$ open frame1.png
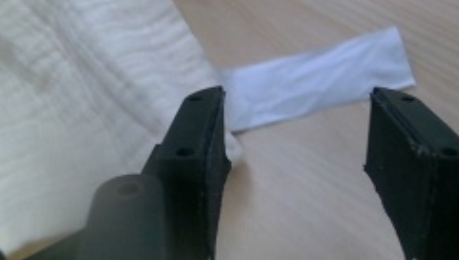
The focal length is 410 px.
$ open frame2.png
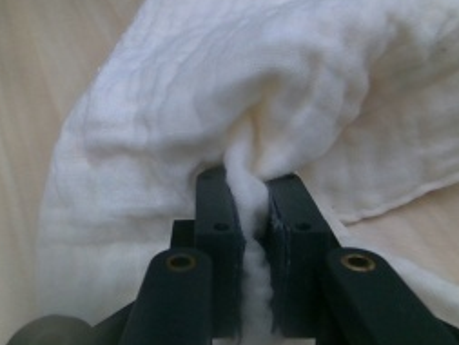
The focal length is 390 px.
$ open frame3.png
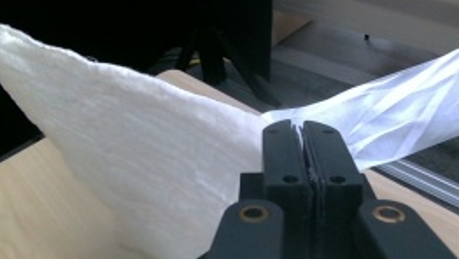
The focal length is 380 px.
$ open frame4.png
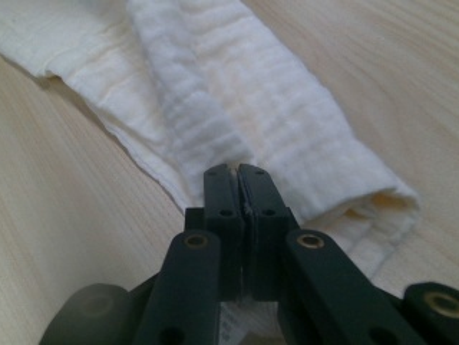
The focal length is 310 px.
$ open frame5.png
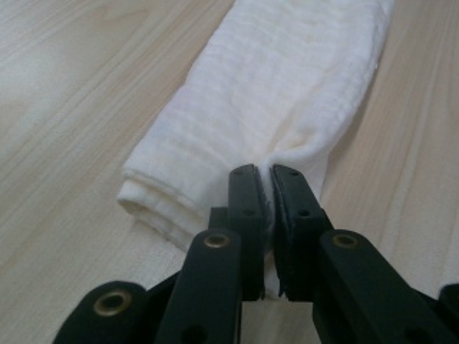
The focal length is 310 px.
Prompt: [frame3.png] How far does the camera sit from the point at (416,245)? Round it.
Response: 6 cm, roughly.

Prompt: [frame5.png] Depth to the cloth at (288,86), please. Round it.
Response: 14 cm.

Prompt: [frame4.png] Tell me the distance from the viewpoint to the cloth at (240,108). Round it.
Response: Estimated at 12 cm.

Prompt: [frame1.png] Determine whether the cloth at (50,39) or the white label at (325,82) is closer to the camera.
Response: That's the white label.

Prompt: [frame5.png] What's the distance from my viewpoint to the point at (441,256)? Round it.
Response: Maybe 11 cm.

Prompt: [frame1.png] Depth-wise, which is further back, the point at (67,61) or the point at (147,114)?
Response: The point at (67,61) sits farther back.

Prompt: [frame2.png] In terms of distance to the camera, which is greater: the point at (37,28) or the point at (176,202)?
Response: The point at (37,28) is the more distant one.

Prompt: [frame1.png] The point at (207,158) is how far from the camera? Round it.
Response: Roughly 8 cm from the viewpoint.

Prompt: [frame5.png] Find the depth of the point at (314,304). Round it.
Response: Depth: 8 cm.

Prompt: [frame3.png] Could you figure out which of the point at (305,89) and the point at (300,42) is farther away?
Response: The point at (300,42), I'd say.

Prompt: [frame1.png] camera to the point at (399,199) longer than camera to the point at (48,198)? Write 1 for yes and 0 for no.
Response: 0

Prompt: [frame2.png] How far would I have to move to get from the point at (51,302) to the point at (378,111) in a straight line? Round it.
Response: That's roughly 9 cm.

